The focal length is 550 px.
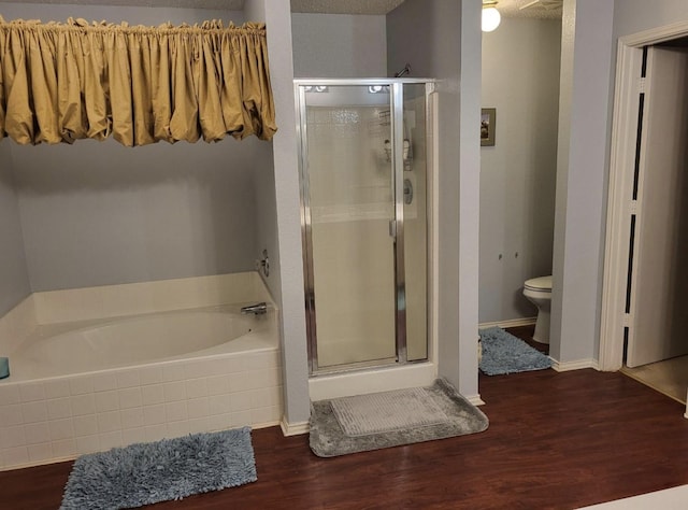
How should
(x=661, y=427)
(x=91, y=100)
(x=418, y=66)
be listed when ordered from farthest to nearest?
(x=418, y=66) > (x=661, y=427) > (x=91, y=100)

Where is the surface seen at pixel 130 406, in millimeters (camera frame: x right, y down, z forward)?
(-1057, 748, 2734)

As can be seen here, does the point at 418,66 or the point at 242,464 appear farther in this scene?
the point at 418,66

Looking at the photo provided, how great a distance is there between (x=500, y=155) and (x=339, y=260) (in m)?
1.67

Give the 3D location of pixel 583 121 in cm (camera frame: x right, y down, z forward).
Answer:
(143, -80, 331)

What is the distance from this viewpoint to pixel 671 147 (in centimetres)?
333

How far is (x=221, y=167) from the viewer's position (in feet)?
12.0

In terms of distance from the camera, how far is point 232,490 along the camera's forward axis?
2426 millimetres

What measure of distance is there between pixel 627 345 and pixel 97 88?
3335 mm

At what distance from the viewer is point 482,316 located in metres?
4.38

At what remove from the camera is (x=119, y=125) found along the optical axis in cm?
241

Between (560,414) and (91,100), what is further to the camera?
(560,414)

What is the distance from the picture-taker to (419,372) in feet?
10.9

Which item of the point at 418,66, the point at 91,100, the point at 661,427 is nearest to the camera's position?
the point at 91,100

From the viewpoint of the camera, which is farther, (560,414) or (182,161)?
(182,161)

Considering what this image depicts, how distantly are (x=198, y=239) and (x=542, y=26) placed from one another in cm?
296

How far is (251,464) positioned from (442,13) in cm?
251

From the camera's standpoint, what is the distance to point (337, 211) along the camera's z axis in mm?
3328

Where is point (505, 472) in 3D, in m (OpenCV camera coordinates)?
(0.73, 0.98, 2.48)

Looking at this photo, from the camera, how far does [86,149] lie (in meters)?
3.46

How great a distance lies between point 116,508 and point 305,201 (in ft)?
5.71

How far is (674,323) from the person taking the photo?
11.8 feet

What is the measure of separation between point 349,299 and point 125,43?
188 cm
